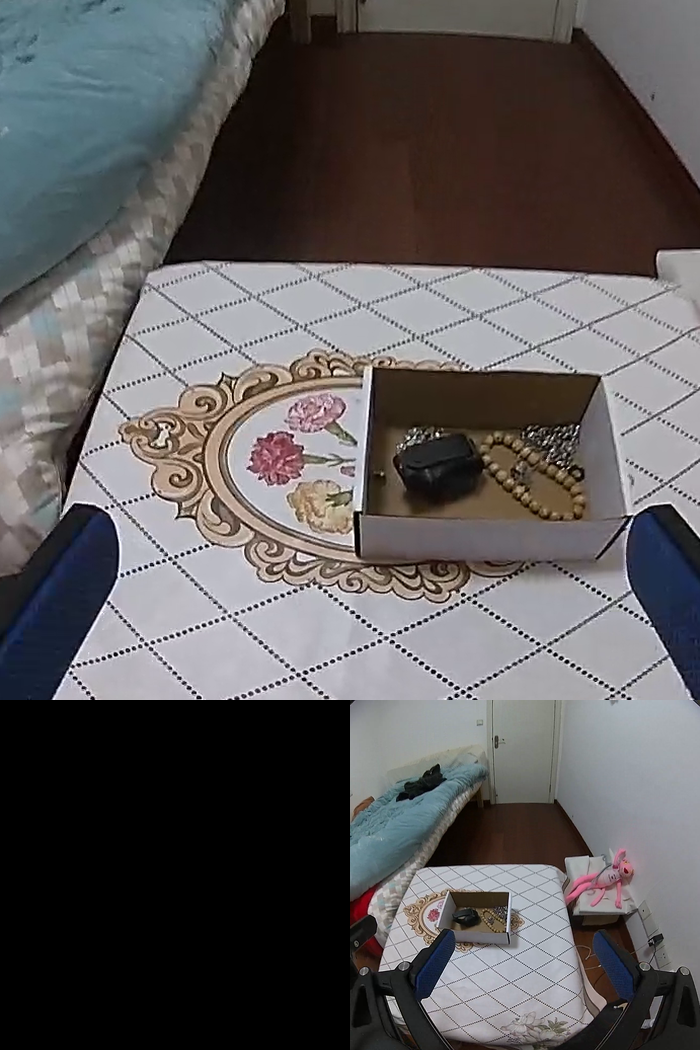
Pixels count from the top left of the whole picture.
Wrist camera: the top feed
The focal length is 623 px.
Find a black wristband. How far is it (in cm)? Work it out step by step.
Position in the image: (438, 463)
Opposite edges: (405, 487), (479, 449)
Apparent size = √((479 − 405)² + (487 − 449)²) = 83 px
Physical size ≈ 5.8 cm
Distance = focal length × physical size / apparent size = 623 × 5.8 / 83 = 43.5 cm
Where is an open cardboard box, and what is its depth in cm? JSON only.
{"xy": [486, 537], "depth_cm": 38.1}
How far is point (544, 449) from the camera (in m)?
0.472
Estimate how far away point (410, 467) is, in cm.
40.8
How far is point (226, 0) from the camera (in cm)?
105.7
